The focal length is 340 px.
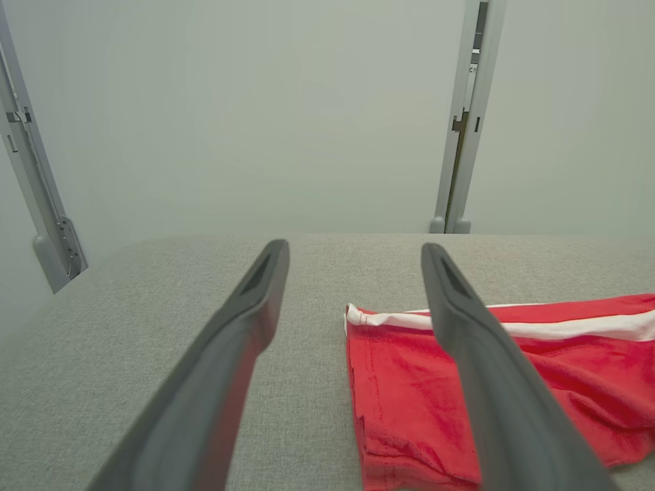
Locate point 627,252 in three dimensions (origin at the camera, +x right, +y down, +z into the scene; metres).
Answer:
(0.441, 0.011, 0.454)

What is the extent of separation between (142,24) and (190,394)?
866mm

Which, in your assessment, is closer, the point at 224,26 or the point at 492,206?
the point at 224,26

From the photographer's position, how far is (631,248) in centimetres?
46.9

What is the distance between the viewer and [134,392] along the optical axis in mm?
266

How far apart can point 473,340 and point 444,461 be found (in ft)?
0.55

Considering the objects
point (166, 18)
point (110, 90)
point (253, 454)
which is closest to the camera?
point (253, 454)

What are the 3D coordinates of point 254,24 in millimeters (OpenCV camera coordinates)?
(-152, -463, 681)

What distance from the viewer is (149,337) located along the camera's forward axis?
31.8cm

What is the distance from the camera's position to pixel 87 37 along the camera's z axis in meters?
0.69

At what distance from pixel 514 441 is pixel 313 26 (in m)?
0.80

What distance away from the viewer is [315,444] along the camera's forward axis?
228 millimetres

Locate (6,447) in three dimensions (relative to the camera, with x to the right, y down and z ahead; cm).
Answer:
(-22.3, 14.1, 23.2)

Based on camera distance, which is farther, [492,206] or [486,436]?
[492,206]

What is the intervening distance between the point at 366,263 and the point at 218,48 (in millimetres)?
598

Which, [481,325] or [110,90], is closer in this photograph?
[481,325]

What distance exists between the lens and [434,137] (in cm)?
78.9

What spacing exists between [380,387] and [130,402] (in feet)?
0.62

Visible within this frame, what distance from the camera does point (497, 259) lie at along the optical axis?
431mm

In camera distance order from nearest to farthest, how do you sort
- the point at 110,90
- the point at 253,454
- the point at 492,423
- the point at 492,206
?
the point at 492,423 < the point at 253,454 < the point at 110,90 < the point at 492,206

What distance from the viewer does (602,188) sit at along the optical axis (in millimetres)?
826

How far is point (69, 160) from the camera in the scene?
2.670ft

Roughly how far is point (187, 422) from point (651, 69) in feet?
3.60
